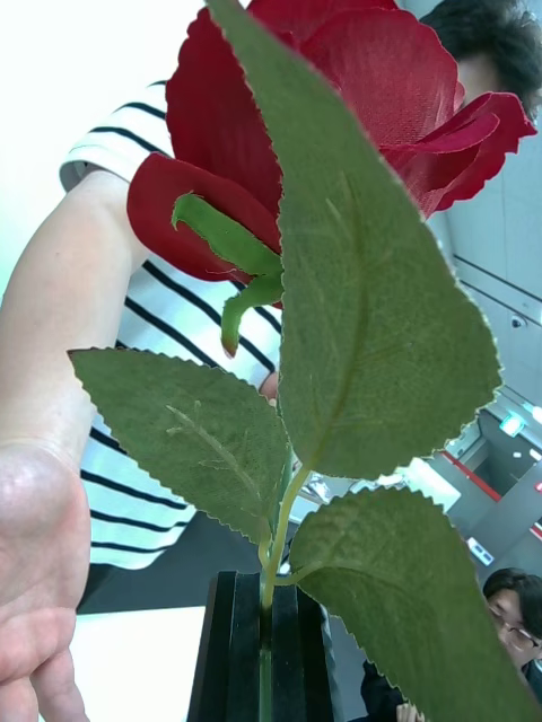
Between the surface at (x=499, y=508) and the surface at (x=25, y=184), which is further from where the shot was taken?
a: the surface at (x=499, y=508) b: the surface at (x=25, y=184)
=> a
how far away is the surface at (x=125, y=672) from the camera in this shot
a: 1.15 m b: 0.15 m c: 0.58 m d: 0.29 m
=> c
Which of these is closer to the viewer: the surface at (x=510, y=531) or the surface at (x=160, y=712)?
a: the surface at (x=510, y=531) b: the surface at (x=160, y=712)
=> b
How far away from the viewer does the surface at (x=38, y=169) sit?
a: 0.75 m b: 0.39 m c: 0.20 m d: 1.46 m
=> d
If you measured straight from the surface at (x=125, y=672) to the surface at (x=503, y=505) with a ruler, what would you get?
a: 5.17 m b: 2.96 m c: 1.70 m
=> a
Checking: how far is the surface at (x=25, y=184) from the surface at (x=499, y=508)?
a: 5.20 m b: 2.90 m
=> a
